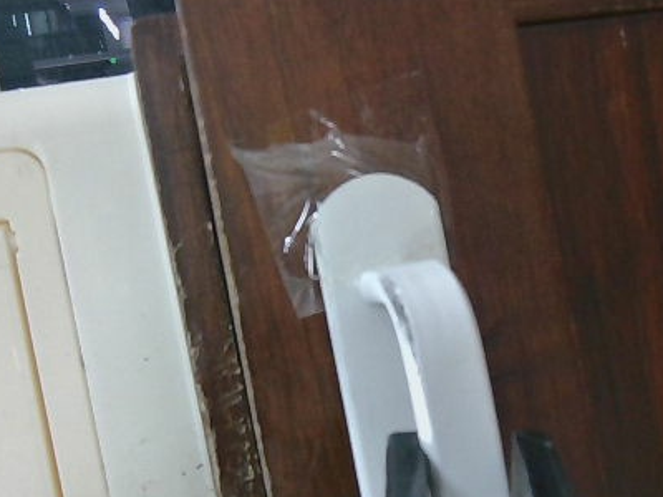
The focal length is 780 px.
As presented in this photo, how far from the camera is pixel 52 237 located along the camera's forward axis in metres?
0.236

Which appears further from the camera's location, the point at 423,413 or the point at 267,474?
the point at 267,474

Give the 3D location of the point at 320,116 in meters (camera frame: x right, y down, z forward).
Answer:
(-0.003, -0.037, 0.223)

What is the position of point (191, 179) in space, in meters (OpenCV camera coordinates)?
(-0.040, -0.020, 0.233)

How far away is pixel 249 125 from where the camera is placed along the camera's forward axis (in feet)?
0.731

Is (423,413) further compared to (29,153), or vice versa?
(29,153)

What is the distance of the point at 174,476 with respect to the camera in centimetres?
23.3

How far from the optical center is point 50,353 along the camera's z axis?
0.234m

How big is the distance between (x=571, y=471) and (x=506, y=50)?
5.13 inches

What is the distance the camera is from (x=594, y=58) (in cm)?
25.0

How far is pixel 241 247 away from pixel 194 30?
6.2 centimetres

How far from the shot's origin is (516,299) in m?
0.228

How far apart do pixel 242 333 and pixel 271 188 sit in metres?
0.043

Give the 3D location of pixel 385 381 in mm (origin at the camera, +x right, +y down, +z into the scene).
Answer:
(12, 29, 169)

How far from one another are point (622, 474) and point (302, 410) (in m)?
0.106

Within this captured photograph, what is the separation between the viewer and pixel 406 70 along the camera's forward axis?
226mm

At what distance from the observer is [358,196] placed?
18.0 cm

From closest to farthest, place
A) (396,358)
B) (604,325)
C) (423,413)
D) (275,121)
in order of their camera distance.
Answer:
(423,413)
(396,358)
(275,121)
(604,325)

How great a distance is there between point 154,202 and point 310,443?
0.278 feet

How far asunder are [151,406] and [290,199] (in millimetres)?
74

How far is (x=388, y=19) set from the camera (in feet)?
0.742

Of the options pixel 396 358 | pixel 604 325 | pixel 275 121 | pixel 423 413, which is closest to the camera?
pixel 423 413
